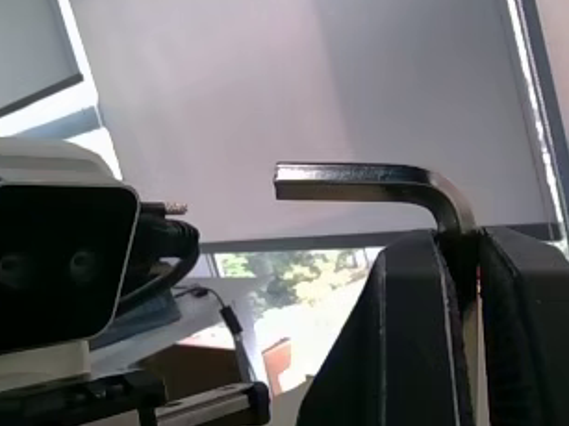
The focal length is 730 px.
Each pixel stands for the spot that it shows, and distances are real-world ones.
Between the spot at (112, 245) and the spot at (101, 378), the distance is 3.0 centimetres.
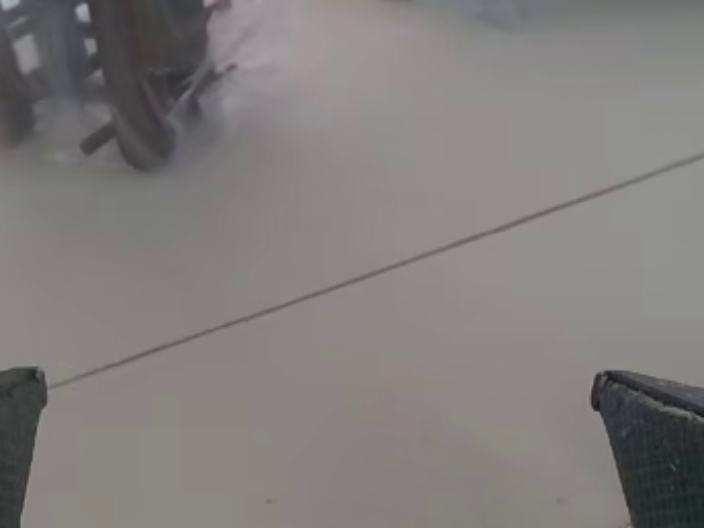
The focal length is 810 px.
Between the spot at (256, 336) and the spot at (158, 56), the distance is 18.5 centimetres.
